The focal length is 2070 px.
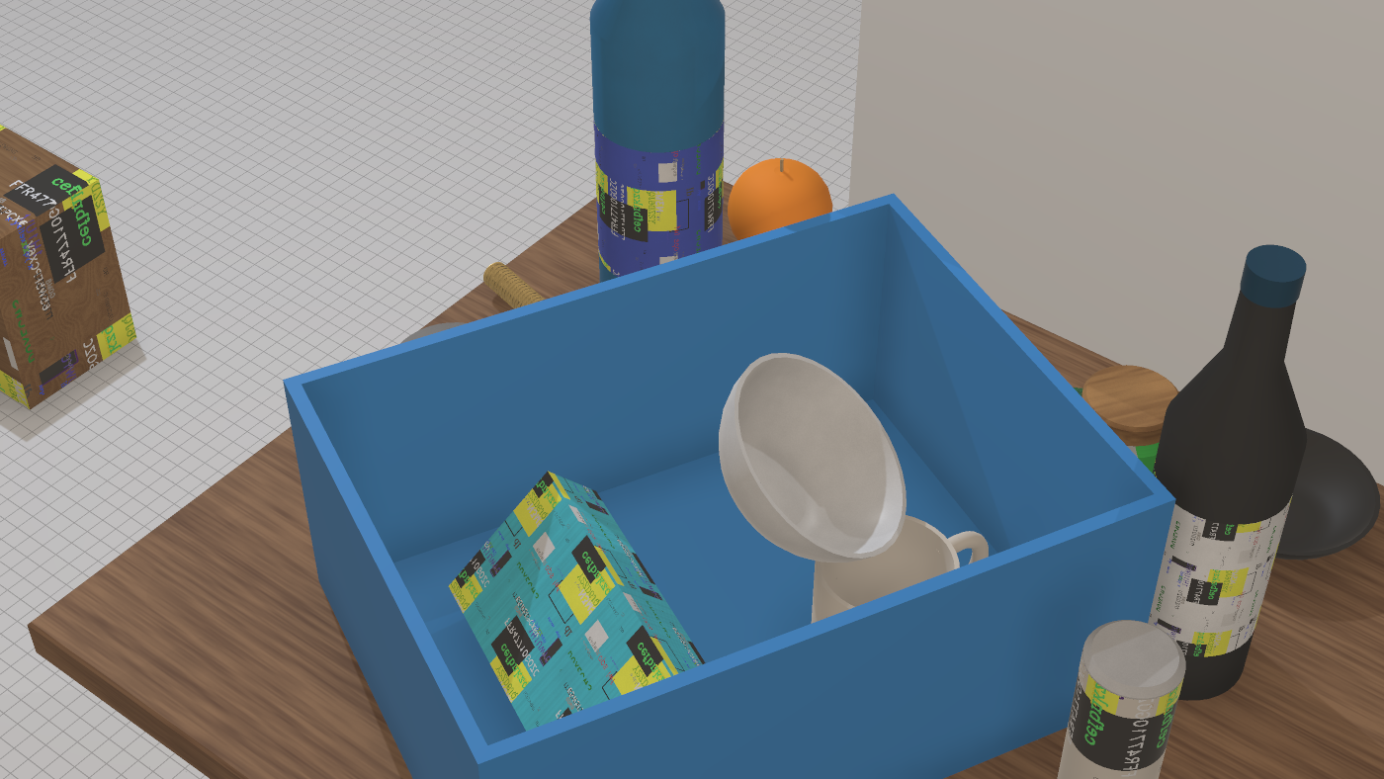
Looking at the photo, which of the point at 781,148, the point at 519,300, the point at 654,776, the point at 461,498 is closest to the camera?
the point at 654,776

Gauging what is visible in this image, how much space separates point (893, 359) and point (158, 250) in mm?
1823

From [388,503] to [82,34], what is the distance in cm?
233.0

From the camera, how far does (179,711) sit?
121.2cm

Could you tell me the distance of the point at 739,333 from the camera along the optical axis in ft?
4.29

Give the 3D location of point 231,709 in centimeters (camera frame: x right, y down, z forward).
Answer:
(-27.0, 18.8, 121.3)

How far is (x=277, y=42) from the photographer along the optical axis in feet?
10.94

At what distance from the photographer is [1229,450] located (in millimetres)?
1090

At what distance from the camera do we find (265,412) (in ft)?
8.82

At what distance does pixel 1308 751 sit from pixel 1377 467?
24.02 inches

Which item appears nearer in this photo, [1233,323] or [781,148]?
[1233,323]

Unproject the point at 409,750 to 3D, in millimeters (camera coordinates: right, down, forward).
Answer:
(-158, 202, 1156)

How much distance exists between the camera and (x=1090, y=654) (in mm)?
1071

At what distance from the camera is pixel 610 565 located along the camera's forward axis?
1165mm

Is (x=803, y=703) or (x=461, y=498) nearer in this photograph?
(x=803, y=703)

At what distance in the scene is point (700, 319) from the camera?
1283 mm

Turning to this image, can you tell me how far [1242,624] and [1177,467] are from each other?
12.5 centimetres
